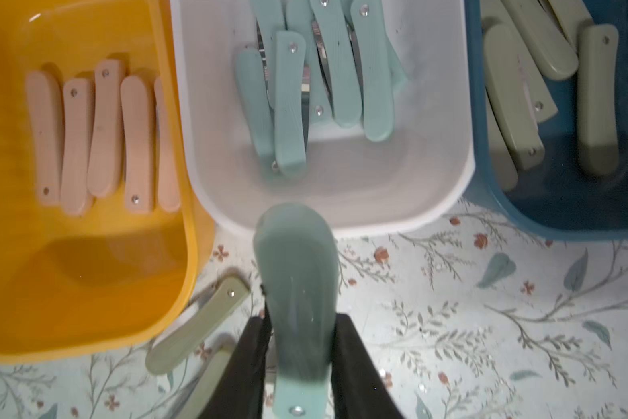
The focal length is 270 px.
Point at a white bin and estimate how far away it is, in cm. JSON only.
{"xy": [349, 183], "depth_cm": 20.6}
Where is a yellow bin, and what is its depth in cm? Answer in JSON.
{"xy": [55, 285], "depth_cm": 22.0}
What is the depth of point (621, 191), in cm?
19.2
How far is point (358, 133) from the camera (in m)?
0.204
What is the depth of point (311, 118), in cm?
19.8
